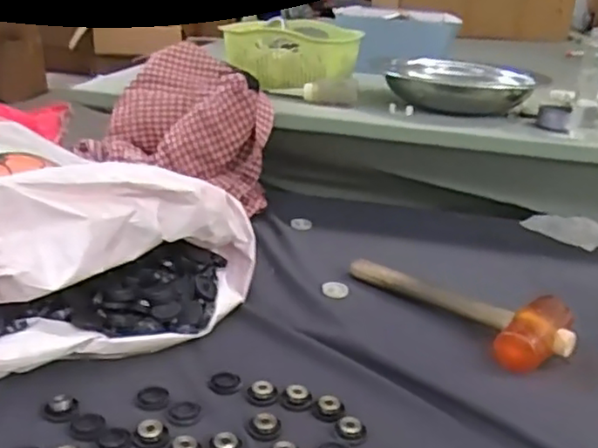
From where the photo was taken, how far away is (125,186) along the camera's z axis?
68.0 cm

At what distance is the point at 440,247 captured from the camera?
3.201 ft

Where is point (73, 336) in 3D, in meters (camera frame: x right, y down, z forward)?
(-0.228, 0.114, 0.647)

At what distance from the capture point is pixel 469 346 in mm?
758

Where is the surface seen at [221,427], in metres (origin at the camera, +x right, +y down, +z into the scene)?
(-0.074, 0.194, 0.611)

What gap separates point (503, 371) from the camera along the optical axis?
0.715 m

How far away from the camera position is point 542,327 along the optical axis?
28.30 inches

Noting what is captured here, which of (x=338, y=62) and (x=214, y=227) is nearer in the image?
(x=214, y=227)

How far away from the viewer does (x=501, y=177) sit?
110.8 cm

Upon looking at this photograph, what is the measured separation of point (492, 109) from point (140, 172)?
0.631 metres

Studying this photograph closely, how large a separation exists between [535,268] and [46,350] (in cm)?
63.4

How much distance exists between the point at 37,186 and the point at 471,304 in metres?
0.511

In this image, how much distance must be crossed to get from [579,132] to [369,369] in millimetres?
538

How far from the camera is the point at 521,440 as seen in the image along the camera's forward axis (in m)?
0.626

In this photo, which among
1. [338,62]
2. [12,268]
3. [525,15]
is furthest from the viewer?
[525,15]

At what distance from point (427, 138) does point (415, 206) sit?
18.2 cm

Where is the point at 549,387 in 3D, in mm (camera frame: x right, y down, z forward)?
(272, 177, 694)

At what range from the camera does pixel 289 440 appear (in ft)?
1.971

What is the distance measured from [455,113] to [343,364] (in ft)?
1.821

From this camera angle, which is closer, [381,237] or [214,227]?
[214,227]

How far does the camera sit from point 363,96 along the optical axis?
1107 mm

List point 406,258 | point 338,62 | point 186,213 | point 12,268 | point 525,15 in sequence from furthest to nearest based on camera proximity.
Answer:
point 525,15 > point 338,62 > point 406,258 > point 186,213 > point 12,268

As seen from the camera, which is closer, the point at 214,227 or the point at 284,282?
the point at 214,227
